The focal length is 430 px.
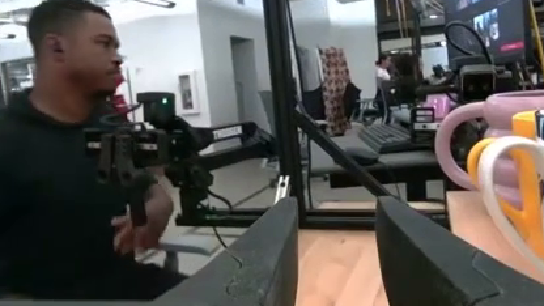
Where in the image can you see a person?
(42, 164)

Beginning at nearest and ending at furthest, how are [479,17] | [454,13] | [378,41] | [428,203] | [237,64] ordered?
[428,203]
[479,17]
[454,13]
[378,41]
[237,64]

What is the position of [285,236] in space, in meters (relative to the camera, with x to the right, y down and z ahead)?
(0.003, 0.016, 0.081)

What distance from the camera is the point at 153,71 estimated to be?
18.169 ft

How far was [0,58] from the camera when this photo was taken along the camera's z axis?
5.316 meters

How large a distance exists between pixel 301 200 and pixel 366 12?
16.482ft

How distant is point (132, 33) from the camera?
548.8 centimetres

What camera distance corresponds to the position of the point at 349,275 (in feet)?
2.021

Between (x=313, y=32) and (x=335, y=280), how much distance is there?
5.061m

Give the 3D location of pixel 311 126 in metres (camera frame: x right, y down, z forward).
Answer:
(0.076, -0.051, 0.795)

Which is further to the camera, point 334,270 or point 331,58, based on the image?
point 331,58

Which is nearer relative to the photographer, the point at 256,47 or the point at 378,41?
the point at 378,41

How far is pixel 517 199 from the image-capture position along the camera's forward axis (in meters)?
0.291

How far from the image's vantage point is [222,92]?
226.20 inches

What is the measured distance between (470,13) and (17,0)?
221.11 inches

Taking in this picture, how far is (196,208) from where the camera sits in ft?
3.110

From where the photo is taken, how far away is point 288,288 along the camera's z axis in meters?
0.079

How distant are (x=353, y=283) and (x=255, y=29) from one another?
18.495 feet
